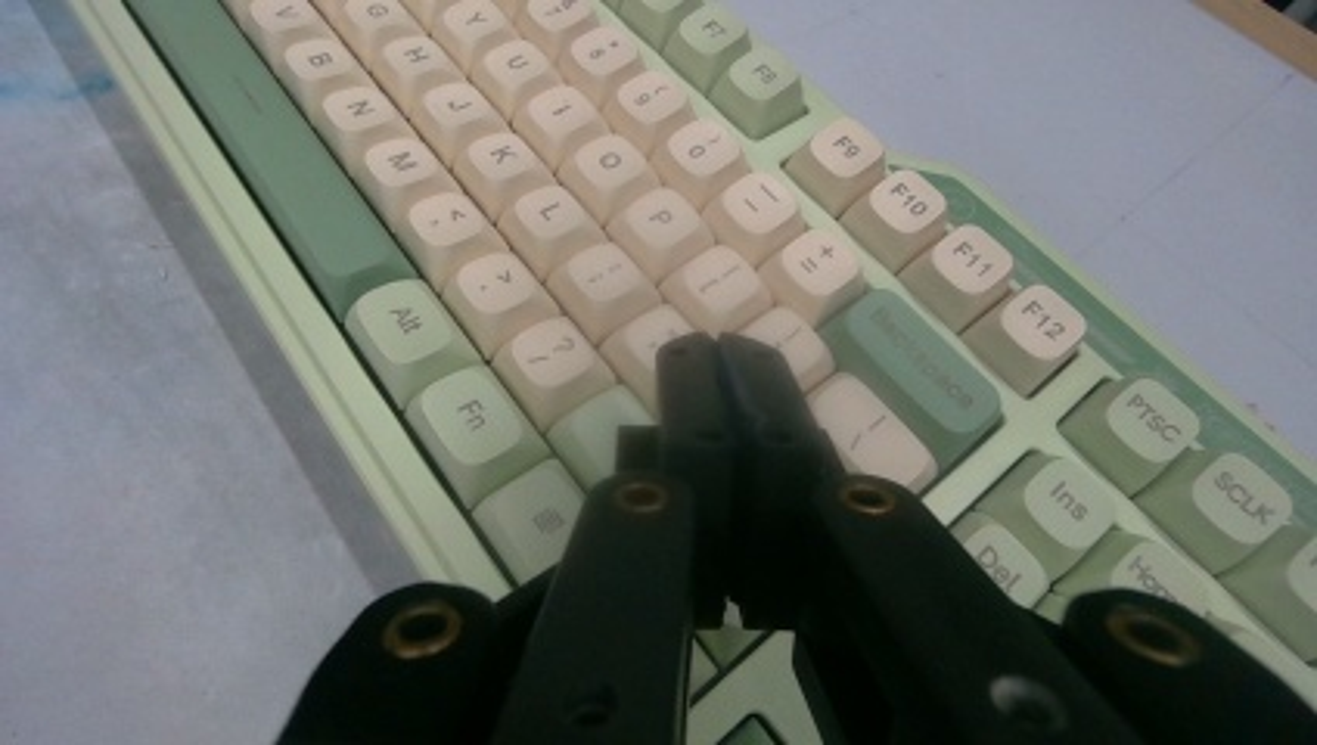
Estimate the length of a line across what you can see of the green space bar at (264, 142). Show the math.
Physical size ≈ 1.8 cm
Edges: (234, 163), (303, 116)
Size in the image = √((303 − 234)² + (163 − 116)²) = 83 px
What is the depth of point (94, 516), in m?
0.13
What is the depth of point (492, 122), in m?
0.15
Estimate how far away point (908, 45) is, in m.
0.25
